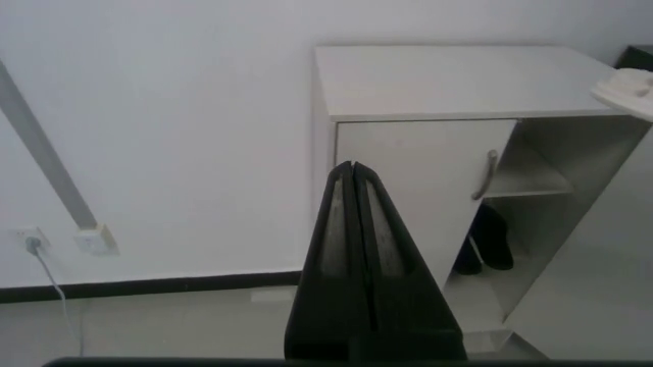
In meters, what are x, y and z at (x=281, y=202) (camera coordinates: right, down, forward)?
(-0.120, 0.038, 0.910)

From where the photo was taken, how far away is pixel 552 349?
82.7 cm

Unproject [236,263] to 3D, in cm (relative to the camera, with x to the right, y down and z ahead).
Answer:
(-28.2, 23.9, 105.6)

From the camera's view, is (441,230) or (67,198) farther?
(67,198)

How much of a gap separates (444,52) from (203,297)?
39.20 inches

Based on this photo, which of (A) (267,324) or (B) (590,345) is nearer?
(B) (590,345)

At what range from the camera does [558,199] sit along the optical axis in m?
0.730

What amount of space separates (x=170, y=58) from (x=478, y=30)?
24.42 inches

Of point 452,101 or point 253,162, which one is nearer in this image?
point 452,101

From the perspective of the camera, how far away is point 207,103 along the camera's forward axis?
0.710 meters

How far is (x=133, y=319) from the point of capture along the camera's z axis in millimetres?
1028

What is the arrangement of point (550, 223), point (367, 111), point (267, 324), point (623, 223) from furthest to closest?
1. point (267, 324)
2. point (550, 223)
3. point (623, 223)
4. point (367, 111)

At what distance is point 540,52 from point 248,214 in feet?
2.575

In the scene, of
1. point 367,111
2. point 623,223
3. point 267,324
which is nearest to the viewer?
point 367,111

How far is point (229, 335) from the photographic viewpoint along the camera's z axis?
39.79 inches

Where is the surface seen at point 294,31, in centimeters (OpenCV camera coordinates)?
(-5.9, -30.2, 63.7)

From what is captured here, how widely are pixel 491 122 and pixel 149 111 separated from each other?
660 mm

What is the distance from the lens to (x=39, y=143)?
0.728 m

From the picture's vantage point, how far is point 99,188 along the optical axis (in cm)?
81.9

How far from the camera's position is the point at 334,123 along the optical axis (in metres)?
0.443

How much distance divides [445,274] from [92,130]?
824 millimetres

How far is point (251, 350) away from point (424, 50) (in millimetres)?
921

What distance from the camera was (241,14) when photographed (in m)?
0.609
